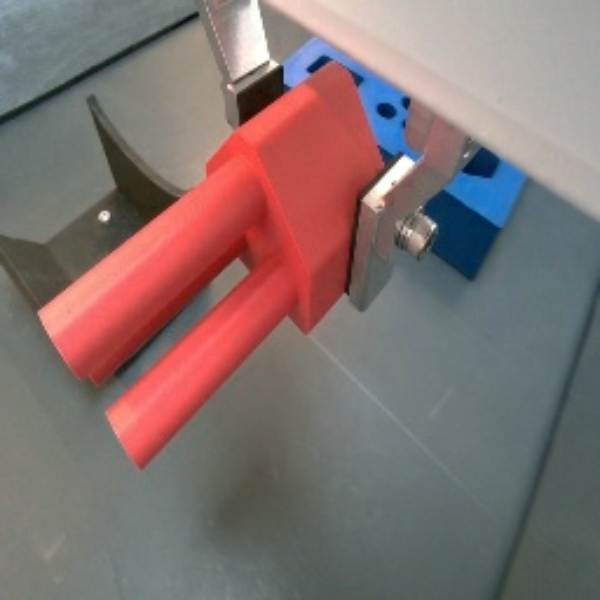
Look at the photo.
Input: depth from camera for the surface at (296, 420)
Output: It's roughly 251 millimetres from the lens.
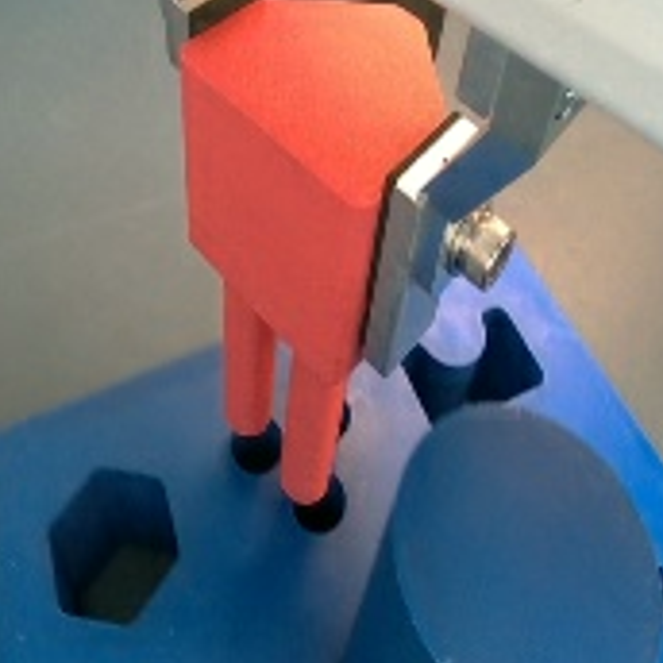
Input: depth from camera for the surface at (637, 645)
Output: It's roughly 89 millimetres from the lens.
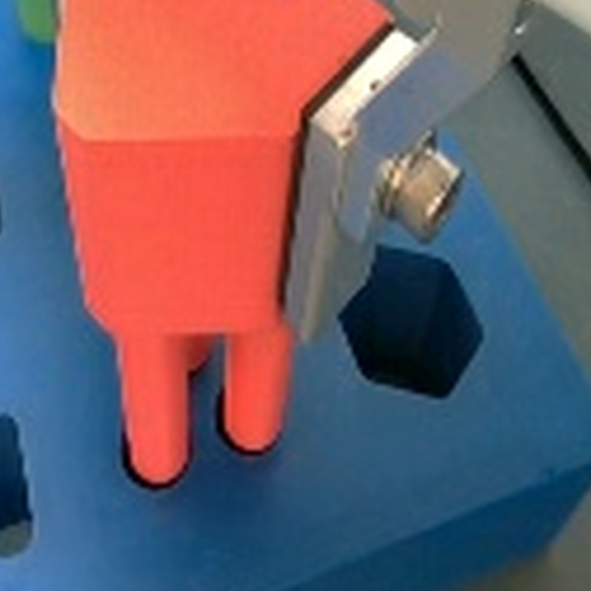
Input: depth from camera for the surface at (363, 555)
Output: It's roughly 187 millimetres from the lens.
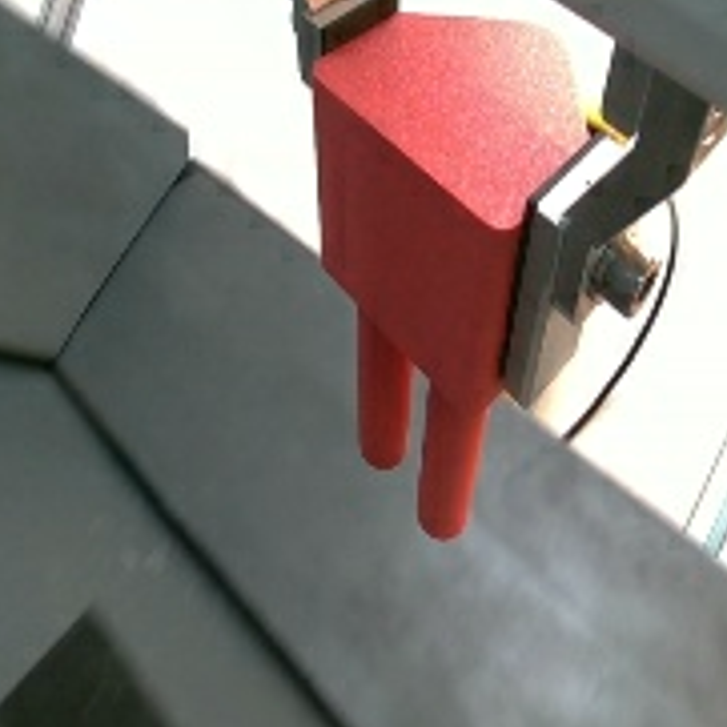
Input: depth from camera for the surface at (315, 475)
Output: It's roughly 397 millimetres from the lens.
